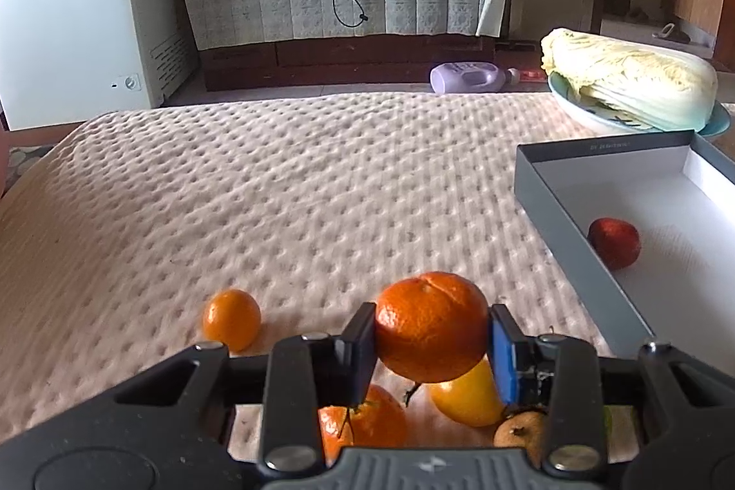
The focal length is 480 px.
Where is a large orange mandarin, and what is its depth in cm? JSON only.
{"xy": [431, 324], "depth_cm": 13.1}
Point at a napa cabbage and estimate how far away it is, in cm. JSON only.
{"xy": [629, 76], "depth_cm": 44.6}
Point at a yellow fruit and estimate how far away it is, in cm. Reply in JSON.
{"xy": [468, 402], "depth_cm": 19.6}
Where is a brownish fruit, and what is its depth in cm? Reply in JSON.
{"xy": [520, 431], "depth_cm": 18.4}
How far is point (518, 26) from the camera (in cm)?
209.2
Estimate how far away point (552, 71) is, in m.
0.51
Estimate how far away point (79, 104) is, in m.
1.50
